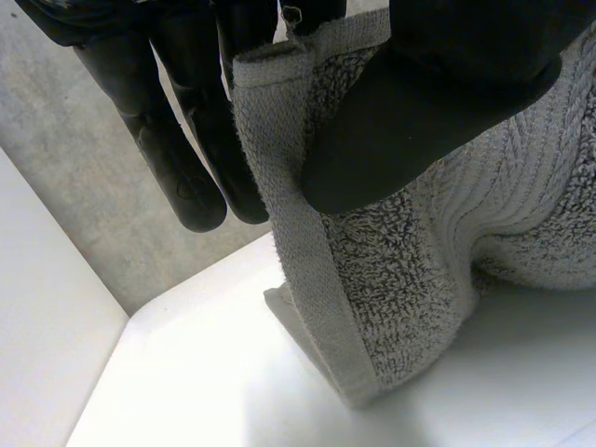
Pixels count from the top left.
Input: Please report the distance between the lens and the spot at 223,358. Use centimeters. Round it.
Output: 36
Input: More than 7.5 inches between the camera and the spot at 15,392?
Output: Yes
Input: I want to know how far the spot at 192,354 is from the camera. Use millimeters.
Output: 396
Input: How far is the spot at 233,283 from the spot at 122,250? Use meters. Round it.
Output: 0.23
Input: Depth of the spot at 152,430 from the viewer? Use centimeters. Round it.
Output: 31
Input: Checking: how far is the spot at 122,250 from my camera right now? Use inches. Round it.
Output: 24
